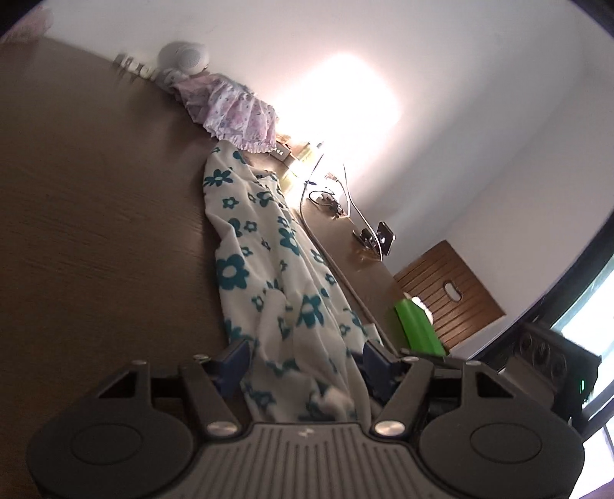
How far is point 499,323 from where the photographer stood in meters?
1.037

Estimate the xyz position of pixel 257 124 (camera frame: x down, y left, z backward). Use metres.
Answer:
(-0.288, 0.095, -0.474)

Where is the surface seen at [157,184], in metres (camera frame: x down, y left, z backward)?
(-0.091, 0.144, -0.239)

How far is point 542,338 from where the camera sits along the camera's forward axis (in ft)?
0.512

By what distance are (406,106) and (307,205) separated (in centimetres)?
61.3

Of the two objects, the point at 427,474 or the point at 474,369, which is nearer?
the point at 427,474

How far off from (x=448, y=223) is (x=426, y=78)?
77.1 cm

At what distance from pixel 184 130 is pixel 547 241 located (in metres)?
1.383

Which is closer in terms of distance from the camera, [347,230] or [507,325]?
[347,230]

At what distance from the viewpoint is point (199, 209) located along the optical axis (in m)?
0.263

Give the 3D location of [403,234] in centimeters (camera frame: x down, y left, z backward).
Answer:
(-21.1, -44.4, -128.3)

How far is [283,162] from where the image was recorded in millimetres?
722

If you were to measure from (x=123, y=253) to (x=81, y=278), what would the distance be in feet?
0.130

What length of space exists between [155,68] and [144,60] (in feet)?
0.147

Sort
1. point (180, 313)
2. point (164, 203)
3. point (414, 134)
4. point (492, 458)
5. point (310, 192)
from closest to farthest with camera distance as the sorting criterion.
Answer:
point (492, 458) → point (180, 313) → point (164, 203) → point (310, 192) → point (414, 134)

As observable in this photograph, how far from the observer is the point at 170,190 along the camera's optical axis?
25.0 centimetres

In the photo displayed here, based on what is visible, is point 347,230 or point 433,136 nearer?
point 347,230

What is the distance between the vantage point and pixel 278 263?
0.229 meters

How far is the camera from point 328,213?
637 mm

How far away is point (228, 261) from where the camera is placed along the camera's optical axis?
0.207 metres

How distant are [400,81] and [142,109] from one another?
78.0cm

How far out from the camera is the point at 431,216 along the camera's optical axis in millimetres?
1257

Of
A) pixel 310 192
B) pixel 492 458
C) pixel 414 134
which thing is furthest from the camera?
pixel 414 134
